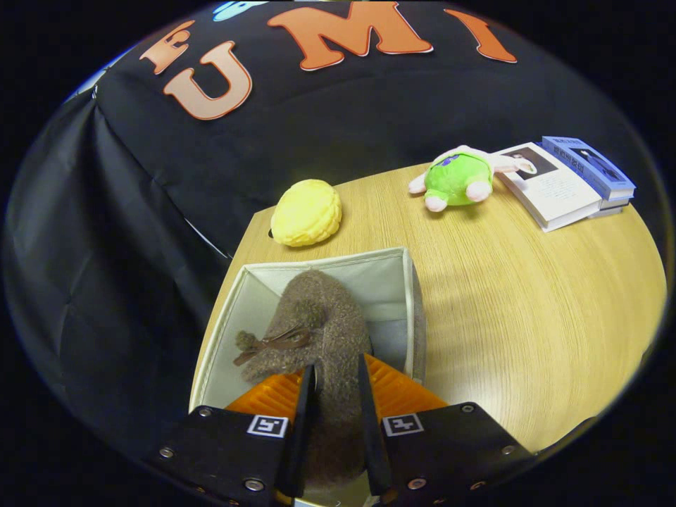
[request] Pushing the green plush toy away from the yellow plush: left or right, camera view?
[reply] right
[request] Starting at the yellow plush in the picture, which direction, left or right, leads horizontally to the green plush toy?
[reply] right
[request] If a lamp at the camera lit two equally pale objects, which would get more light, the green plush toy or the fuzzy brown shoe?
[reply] the fuzzy brown shoe
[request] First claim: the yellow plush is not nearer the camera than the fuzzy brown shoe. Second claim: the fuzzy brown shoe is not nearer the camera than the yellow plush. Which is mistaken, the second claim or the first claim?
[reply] the second claim
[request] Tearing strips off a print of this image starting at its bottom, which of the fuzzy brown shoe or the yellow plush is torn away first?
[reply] the fuzzy brown shoe
